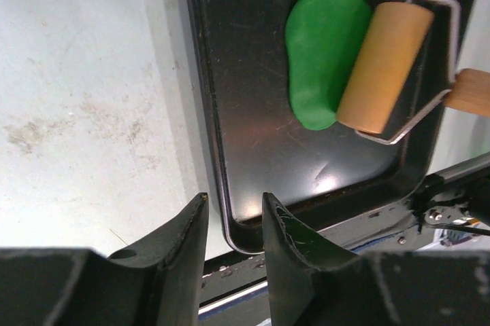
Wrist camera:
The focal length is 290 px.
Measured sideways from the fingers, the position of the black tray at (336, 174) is eleven centimetres to the right.
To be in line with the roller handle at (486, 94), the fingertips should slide seventeen centimetres to the right.
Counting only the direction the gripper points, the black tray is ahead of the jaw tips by eleven centimetres.
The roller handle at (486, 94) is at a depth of twenty centimetres.
